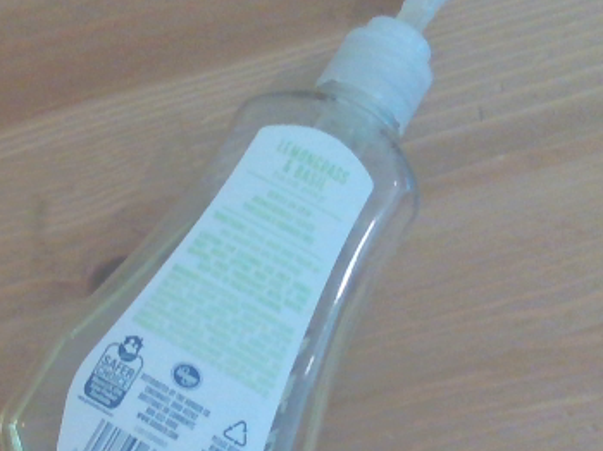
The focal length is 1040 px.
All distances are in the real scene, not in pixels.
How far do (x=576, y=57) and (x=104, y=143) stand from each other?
0.162 m

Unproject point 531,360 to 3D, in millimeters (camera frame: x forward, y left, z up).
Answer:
(322, -70, -41)

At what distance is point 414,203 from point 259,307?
0.070 m

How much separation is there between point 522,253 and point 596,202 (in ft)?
0.097

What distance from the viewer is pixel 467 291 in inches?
13.01

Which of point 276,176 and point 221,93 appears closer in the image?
point 276,176

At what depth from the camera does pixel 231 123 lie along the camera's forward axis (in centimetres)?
33.7

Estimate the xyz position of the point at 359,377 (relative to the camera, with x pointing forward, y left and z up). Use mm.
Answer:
(320, -18, -47)

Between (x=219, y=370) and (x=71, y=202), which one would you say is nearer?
(x=219, y=370)

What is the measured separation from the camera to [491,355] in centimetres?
32.3

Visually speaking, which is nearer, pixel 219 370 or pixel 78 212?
pixel 219 370

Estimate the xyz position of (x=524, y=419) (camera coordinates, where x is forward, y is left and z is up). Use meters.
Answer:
(0.316, -0.066, -0.058)

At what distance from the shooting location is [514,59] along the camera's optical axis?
0.362 m

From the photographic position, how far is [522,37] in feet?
1.201

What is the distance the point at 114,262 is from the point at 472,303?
116 millimetres

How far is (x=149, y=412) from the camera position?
0.276 m

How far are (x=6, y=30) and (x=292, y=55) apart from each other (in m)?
0.106

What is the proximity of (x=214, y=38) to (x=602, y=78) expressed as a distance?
0.133 metres

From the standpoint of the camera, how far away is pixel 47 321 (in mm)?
334

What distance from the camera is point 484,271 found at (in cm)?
33.3

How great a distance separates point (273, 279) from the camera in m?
0.297
